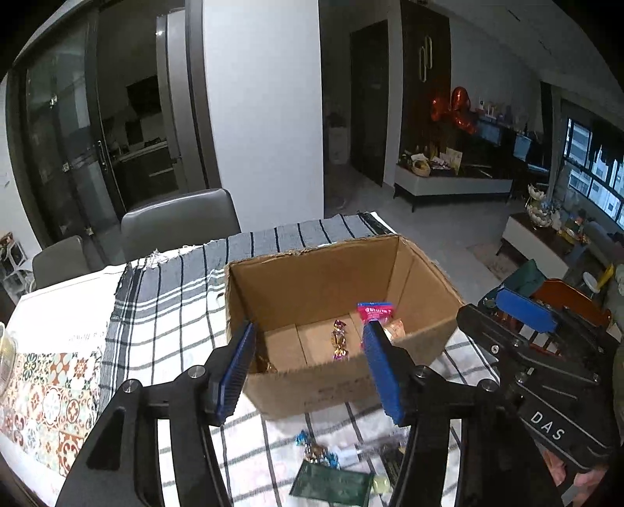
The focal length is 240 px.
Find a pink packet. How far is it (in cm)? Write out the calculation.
Location: (375, 309)
Edge pixels: (358, 313), (393, 313)
Size in pixels = 393 − 358 = 35 px
Actual size ≈ 5.4 cm
Distance = focal length × actual size / size in pixels = 240 × 5.4 / 35 = 37.0 cm
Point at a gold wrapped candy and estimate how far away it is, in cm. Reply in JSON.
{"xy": [338, 338], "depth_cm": 34.1}
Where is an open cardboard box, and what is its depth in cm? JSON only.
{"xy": [312, 281], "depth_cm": 31.9}
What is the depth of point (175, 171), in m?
1.295
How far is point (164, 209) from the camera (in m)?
0.576
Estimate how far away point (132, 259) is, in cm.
56.5
